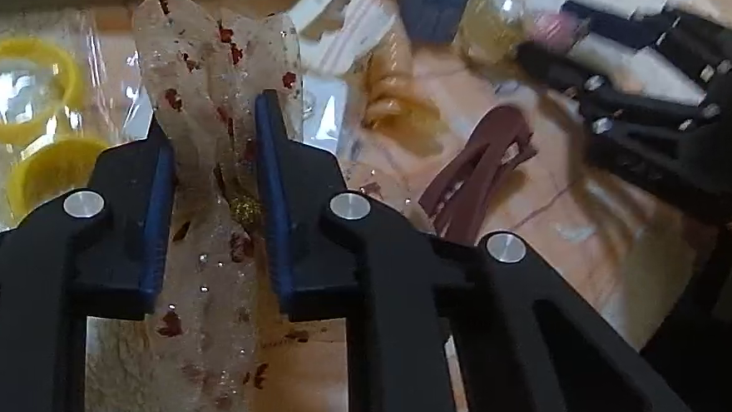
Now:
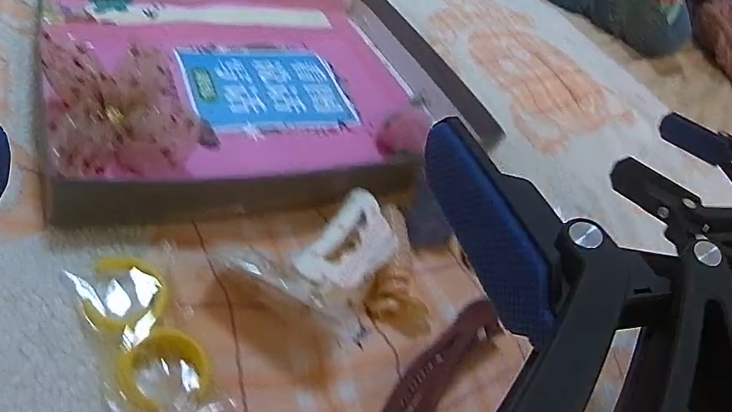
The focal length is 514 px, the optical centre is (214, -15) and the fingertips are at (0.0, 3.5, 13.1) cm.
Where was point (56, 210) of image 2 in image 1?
out of view
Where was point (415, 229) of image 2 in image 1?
[412, 20]
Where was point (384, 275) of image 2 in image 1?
[378, 68]
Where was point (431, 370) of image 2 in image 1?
[451, 199]
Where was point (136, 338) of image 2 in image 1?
[32, 148]
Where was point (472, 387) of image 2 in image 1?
[505, 223]
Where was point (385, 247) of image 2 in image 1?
[378, 26]
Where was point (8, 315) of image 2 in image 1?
out of view
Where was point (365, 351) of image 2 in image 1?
[363, 172]
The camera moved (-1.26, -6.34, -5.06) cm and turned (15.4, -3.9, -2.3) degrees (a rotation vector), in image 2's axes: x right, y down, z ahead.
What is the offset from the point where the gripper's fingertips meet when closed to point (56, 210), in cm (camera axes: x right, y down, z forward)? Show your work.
Same point in image 1: out of view, so can't triangulate
Estimated depth: about 21.5 cm
Right of the camera: about -7.3 cm
Down from the camera: about 10.5 cm
From the fingertips = (right, down, depth) - fingertips = (-7.3, 10.5, 21.5) - (0.0, 3.5, 13.1) = (-7.3, 7.0, 8.4) cm
Between the fingers? no
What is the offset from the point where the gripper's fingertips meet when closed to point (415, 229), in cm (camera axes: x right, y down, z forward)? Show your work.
Same point in image 1: (412, 20)
Lens distortion: too large to triangulate
Estimated depth: about 25.4 cm
Right of the camera: about 11.5 cm
Down from the camera: about 14.0 cm
From the fingertips = (right, down, depth) - fingertips = (11.5, 14.0, 25.4) - (0.0, 3.5, 13.1) = (11.5, 10.5, 12.3) cm
Between the fingers? no
